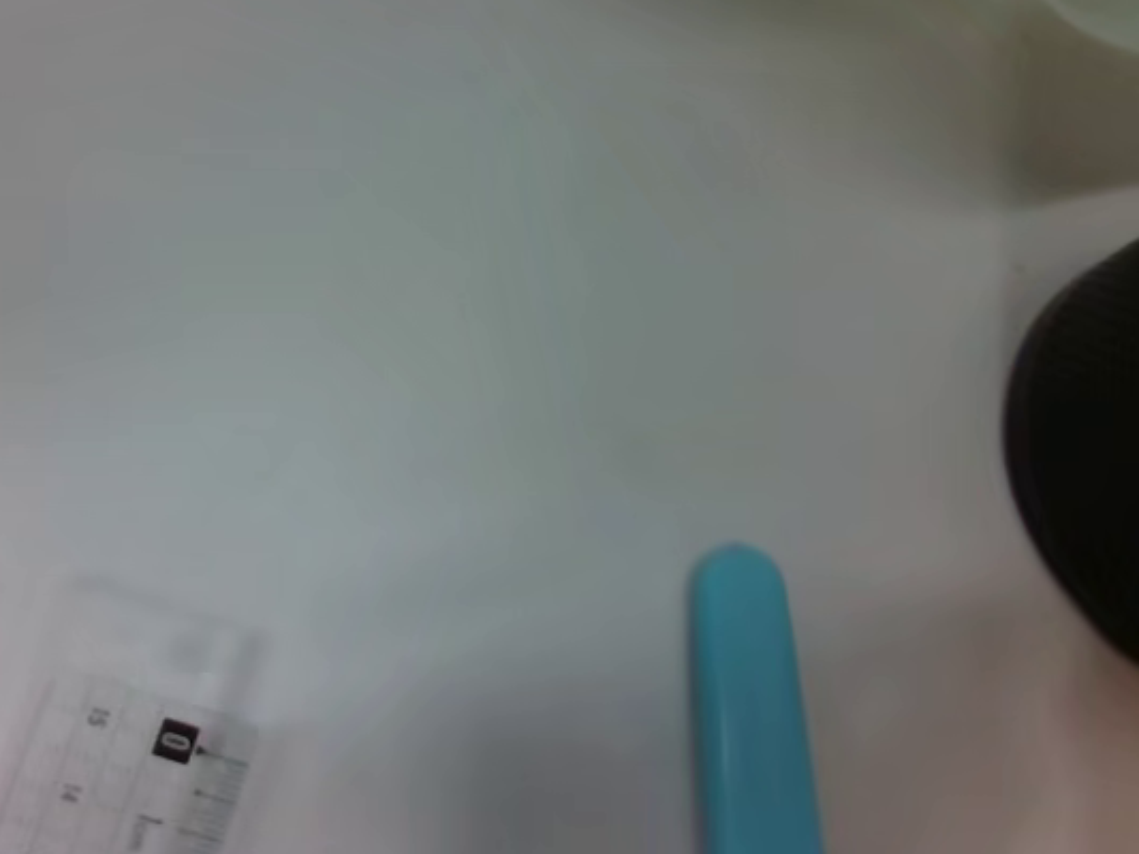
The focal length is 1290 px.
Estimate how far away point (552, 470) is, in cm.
20.6
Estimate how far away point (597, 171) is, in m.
0.22
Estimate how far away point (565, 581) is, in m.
0.20
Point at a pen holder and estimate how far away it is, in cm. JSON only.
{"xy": [1080, 443], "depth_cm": 20.1}
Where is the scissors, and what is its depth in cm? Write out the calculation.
Position in the image: (753, 709)
Edges: (691, 716), (804, 709)
Span in pixels = sqrt((804 - 691)**2 + (716 - 709)**2) = 113 px
Physical span ~ 1.7 cm
Depth = focal length * physical span / span in pixels = 1290 * 1.7 / 113 = 19.4 cm
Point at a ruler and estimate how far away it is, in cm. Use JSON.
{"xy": [125, 761], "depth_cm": 17.4}
